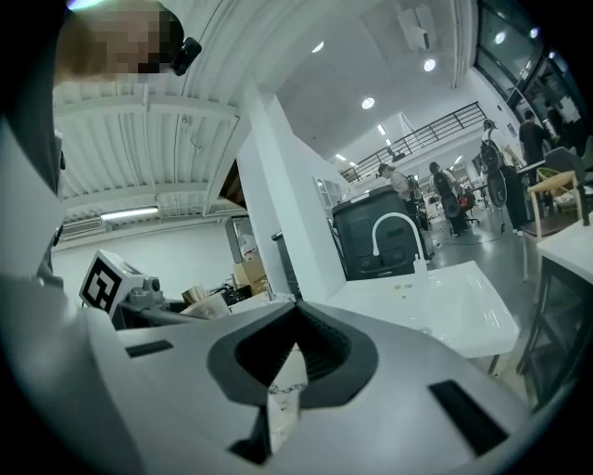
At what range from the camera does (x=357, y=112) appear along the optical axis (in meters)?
3.760

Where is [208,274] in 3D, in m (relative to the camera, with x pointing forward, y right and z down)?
(3.309, -2.328, 1.053)

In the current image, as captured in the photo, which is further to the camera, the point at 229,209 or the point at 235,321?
the point at 229,209

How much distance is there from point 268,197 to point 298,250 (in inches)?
43.16

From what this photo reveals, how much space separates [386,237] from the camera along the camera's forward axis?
856 mm

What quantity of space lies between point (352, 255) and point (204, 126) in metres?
2.285

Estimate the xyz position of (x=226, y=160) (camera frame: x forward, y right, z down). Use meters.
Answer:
(1.851, -1.058, -1.131)

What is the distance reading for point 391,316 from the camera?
1.362 feet

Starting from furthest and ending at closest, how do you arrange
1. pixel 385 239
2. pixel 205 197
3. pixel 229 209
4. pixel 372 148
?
pixel 372 148, pixel 229 209, pixel 205 197, pixel 385 239

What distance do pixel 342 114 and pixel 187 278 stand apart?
688.7cm

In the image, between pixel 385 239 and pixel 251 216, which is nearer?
pixel 385 239

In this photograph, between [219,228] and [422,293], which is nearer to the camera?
[422,293]

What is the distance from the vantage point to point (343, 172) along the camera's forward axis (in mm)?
5715

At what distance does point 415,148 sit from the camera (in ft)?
11.969

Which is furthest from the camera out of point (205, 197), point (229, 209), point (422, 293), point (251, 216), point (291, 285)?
point (229, 209)

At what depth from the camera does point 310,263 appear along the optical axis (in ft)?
2.621

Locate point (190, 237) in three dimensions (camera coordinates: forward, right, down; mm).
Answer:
(3295, -2892, 91)

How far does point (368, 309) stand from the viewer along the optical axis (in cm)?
51.6

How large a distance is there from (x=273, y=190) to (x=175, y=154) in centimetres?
199.9

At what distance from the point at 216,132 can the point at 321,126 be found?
4.112 metres

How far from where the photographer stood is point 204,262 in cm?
333.5

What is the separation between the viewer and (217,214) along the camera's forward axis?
3452mm

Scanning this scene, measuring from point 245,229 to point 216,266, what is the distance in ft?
6.030
